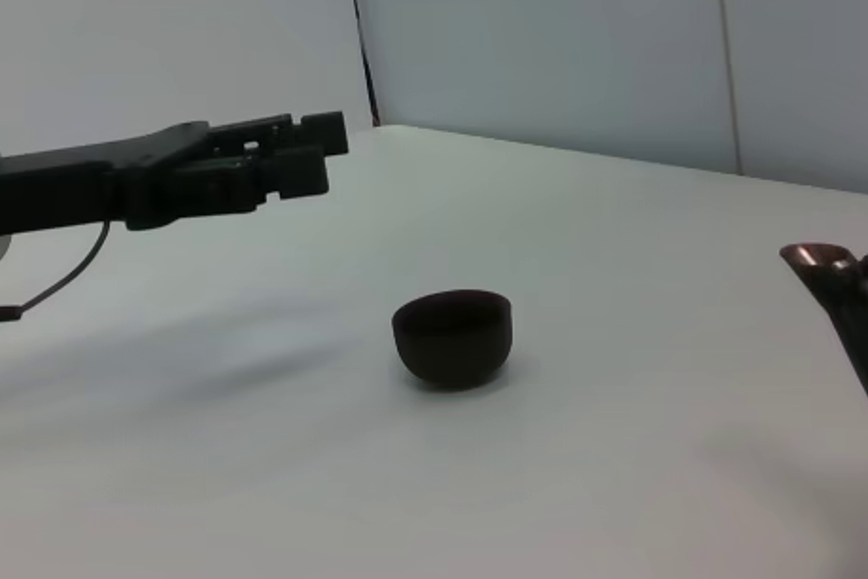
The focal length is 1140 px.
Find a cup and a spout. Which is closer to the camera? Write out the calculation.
Cup: at (451, 333), depth ≈ 47.6 cm
Spout: at (842, 269), depth ≈ 30.4 cm
Compare the depths: 30.4 < 47.6
Closer to the camera: spout
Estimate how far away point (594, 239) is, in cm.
63.9
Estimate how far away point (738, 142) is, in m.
0.725
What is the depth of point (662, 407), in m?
0.438
